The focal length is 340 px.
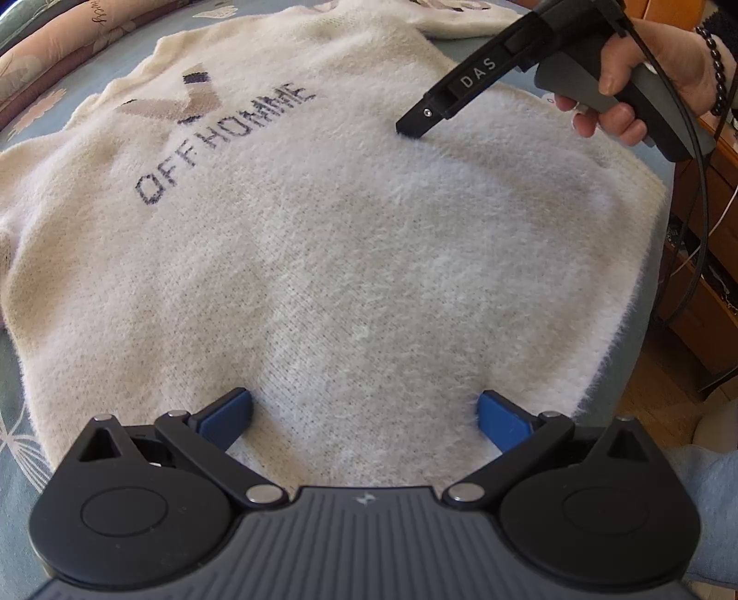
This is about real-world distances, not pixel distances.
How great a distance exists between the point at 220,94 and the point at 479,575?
0.339 m

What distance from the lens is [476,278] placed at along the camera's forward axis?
169 millimetres

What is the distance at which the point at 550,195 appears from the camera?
0.653 ft

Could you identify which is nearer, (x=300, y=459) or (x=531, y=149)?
(x=300, y=459)

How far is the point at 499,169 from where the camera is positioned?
20.5 centimetres

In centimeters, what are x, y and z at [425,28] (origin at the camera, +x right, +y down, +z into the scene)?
(6.6, -32.3, 29.2)

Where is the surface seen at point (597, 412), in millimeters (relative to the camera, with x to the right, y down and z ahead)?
(118, 52, 143)

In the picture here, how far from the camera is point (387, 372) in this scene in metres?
0.148

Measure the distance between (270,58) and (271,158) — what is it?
0.561 feet

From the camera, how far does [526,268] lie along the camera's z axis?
0.173 metres

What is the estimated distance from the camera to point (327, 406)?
0.141 m

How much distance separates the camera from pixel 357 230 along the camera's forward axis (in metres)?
0.178

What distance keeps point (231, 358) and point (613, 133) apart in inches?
10.57

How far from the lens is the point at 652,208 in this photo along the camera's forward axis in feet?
0.678

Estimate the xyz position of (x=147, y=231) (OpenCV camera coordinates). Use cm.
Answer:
(-13.6, -5.0, 17.8)

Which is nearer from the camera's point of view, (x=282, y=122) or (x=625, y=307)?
(x=625, y=307)

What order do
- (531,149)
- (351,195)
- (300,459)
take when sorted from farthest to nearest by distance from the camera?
(531,149), (351,195), (300,459)

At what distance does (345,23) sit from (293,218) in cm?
26.6

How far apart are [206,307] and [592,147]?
32.0cm

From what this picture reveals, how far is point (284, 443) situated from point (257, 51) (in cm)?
37.3

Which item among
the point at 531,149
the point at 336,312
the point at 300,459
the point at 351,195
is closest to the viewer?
the point at 300,459

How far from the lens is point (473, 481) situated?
68 millimetres

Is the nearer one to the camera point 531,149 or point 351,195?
point 351,195
